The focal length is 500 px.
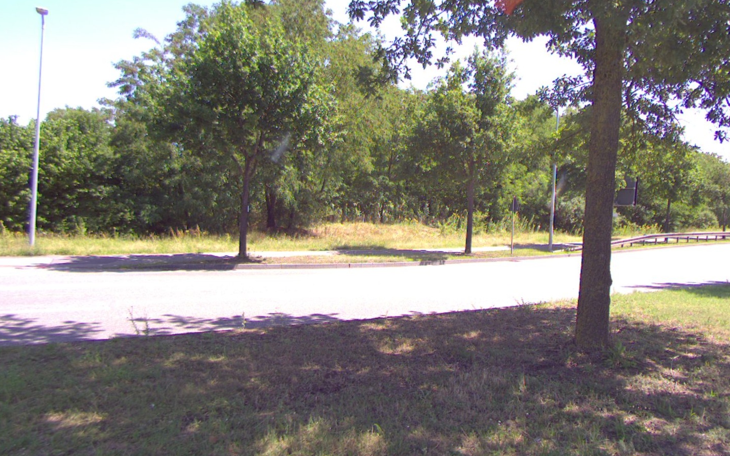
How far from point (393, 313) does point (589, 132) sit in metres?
4.23

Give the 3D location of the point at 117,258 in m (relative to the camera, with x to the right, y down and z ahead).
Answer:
(-8.72, 1.03, 17.73)

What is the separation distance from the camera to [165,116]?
55.3 ft

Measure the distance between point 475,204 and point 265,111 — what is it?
90.2 ft

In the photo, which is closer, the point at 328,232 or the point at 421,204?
the point at 328,232

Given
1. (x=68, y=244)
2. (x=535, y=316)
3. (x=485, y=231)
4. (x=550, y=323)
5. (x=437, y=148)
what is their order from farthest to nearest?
(x=485, y=231) > (x=437, y=148) > (x=68, y=244) > (x=535, y=316) > (x=550, y=323)

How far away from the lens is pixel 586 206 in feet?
17.3

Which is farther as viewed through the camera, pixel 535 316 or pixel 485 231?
pixel 485 231

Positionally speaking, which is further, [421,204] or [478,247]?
[421,204]

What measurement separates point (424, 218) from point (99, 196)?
22.2 metres

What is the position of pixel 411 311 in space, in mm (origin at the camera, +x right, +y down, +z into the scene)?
(795, 1352, 8490)

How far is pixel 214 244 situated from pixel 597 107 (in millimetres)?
18376

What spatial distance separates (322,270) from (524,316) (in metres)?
8.90

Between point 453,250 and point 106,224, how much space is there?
1667 centimetres

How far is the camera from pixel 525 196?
4036 cm

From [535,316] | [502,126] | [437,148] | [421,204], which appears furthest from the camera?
[421,204]

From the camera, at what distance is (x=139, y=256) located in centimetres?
1819

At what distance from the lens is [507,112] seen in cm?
730

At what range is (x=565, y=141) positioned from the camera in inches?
308

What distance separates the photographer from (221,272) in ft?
47.4

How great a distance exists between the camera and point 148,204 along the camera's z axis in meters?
25.3

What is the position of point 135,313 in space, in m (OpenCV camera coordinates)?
(-3.58, 1.29, 7.85)

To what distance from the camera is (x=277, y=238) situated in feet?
79.6
